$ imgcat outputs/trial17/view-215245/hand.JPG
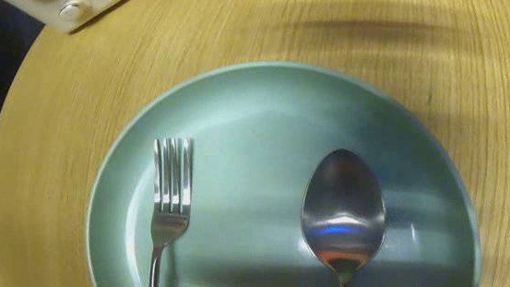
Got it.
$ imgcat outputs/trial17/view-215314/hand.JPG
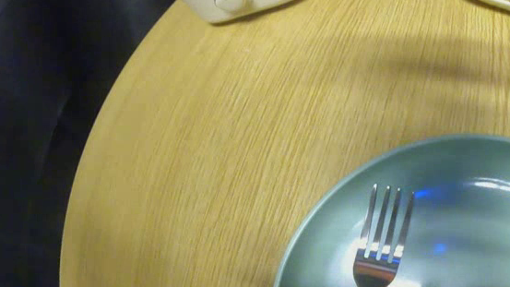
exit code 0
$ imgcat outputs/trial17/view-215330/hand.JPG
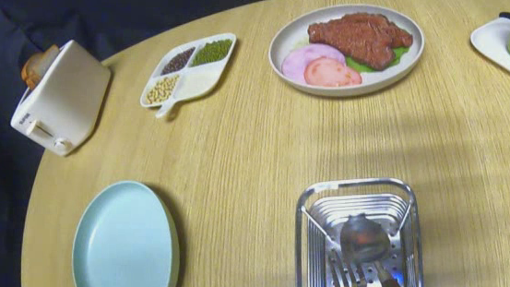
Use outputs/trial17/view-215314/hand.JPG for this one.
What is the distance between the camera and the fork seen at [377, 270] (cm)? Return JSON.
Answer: {"result_cm": 13.6}
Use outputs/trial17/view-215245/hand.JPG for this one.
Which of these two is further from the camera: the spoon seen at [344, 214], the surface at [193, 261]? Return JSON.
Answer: {"result": "surface at [193, 261]"}
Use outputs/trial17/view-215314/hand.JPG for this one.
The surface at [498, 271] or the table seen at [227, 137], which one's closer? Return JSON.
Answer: {"result": "surface at [498, 271]"}
